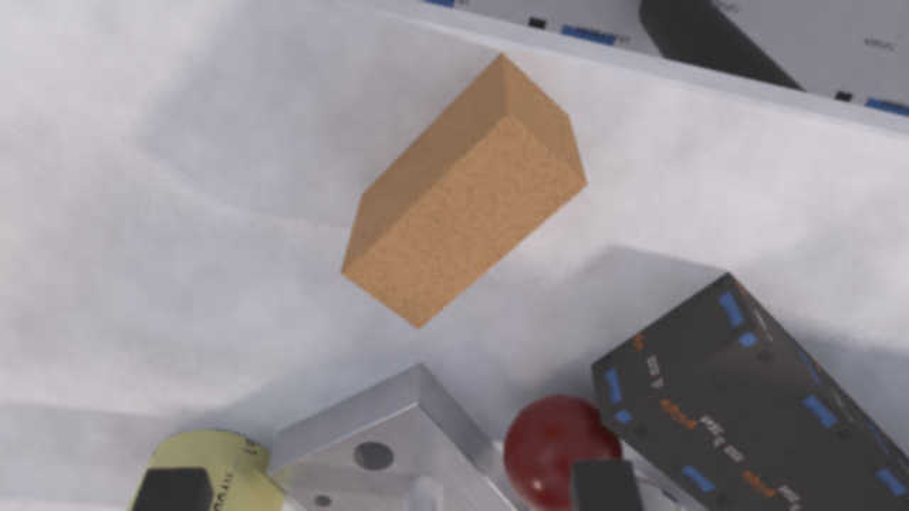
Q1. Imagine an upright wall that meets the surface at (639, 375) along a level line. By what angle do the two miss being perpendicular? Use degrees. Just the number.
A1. 90

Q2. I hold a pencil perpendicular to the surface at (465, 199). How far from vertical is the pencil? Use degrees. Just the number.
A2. 0

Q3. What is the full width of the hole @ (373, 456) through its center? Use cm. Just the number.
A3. 2.0

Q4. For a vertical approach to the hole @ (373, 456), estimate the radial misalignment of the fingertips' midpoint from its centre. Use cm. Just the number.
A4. 16.8

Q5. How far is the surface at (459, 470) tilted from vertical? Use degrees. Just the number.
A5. 90

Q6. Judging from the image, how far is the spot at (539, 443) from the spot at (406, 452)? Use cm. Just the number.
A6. 6.6

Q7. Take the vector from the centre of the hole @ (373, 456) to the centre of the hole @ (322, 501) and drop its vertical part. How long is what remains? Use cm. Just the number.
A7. 4.3

